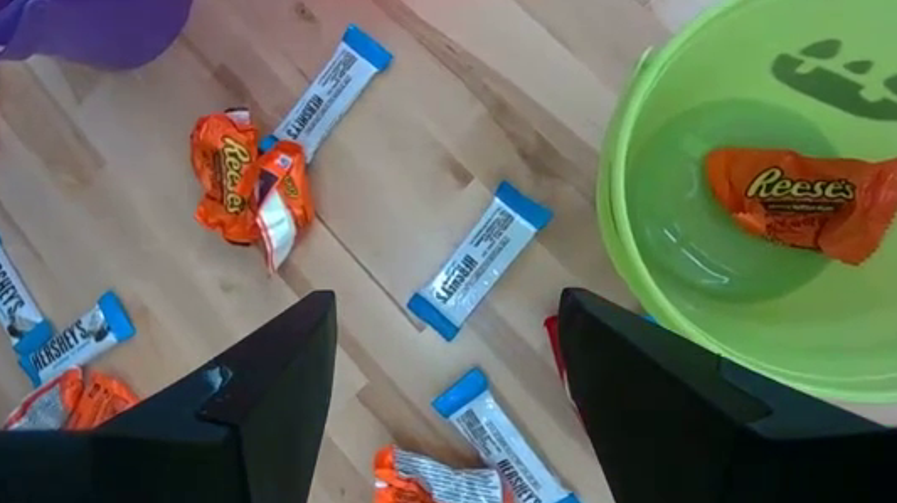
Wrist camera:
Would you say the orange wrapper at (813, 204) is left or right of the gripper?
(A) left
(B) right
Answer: (B) right
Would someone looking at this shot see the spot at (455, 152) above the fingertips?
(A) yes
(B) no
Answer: (A) yes
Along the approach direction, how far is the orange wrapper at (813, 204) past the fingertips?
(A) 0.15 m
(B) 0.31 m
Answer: (A) 0.15 m
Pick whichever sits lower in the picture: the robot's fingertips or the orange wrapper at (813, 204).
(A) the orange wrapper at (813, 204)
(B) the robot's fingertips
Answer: (B) the robot's fingertips
